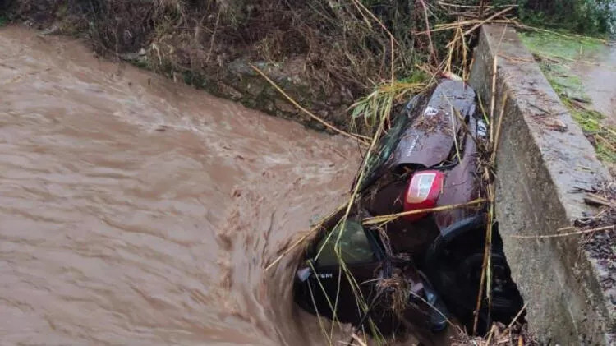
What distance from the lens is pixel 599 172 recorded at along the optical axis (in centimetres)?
289

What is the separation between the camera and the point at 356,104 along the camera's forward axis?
6.19m

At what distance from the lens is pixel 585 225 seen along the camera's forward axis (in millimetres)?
2447

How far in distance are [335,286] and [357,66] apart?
354cm

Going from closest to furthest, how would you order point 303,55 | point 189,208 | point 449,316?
point 449,316
point 189,208
point 303,55

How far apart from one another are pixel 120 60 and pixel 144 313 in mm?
4644

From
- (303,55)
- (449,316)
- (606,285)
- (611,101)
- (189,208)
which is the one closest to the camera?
(606,285)

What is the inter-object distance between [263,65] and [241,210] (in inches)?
101

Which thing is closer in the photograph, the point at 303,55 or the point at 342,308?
the point at 342,308

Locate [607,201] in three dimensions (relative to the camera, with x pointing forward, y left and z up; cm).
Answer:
(259, -123, -12)

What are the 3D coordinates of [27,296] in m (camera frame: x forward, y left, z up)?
(3.76, 1.68, -0.74)

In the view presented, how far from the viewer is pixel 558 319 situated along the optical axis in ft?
8.27

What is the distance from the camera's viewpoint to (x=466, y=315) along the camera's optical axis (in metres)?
3.47

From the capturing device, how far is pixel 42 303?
3717mm

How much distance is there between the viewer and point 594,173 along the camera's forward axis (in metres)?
2.89

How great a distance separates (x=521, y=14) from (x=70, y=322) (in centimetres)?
489

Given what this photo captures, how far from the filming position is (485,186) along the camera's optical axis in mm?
3516

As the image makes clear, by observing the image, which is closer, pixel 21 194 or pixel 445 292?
pixel 445 292

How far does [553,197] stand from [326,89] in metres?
4.44

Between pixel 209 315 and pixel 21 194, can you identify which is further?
pixel 21 194

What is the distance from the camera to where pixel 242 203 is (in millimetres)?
5258

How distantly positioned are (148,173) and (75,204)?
78 cm

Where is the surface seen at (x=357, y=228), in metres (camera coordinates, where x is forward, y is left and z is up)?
(3.88, -0.31, -0.34)
